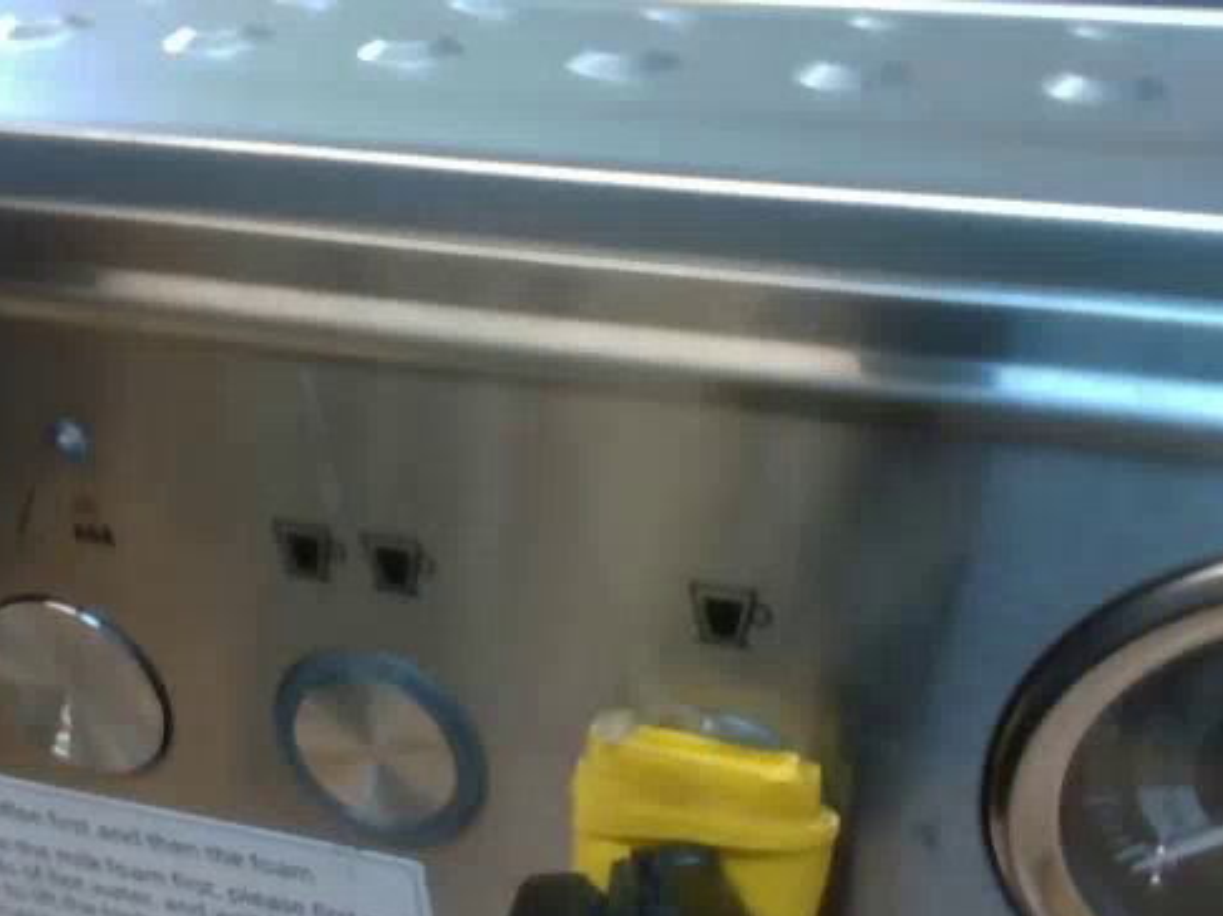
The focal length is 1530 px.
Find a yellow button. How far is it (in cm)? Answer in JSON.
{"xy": [700, 793], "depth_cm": 12.3}
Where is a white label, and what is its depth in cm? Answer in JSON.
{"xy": [127, 882], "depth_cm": 16.6}
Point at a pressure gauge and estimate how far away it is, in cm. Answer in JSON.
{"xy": [1209, 831], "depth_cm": 12.0}
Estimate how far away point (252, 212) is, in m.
0.117
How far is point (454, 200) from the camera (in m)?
0.112
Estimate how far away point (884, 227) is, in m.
0.104
